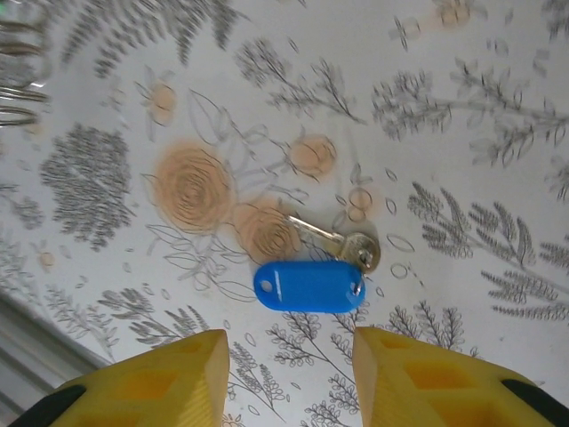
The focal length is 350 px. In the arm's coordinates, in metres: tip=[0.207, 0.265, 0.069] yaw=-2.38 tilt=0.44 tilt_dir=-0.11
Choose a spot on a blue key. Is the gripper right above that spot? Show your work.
Blue key: pixel (316, 286)
Spot straight below the gripper: (325, 288)
Error right in the picture ≈ -0.004 m
Error up in the picture ≈ 0.001 m
Picture right, in the arm's axes = (cos(yaw), sin(yaw)) = (cos(-2.38), sin(-2.38)) = (-0.724, -0.690)
Picture up, in the arm's axes = (-sin(yaw), cos(yaw)) = (0.690, -0.724)
Move = error right × picture right + error up × picture up = -0.004 × (-0.724, -0.690) + 0.001 × (0.690, -0.724) = (0.004, 0.002) m
Target = tip + move = (0.207, 0.265) + (0.004, 0.002) = (0.211, 0.267) m
Length of the move = √(0.004² + 0.002²) = 0.004 m
Lined up (within 0.02 m)? 0.004 < 0.02, so yes
